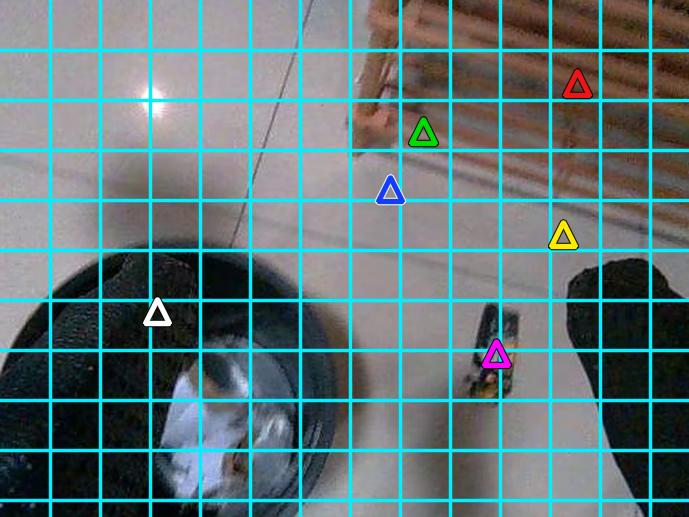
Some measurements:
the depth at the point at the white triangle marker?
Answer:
8.6 centimeters.
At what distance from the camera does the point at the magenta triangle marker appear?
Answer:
67.3 centimeters.
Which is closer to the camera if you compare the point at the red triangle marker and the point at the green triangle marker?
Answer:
The point at the red triangle marker.
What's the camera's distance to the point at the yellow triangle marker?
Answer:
75.7 centimeters.
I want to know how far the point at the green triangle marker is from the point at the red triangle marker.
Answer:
27.8 centimeters.
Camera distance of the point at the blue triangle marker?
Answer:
76.3 centimeters.
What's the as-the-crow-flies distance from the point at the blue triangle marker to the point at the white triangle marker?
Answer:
69.0 centimeters.
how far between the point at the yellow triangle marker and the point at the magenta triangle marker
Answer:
20.3 centimeters.
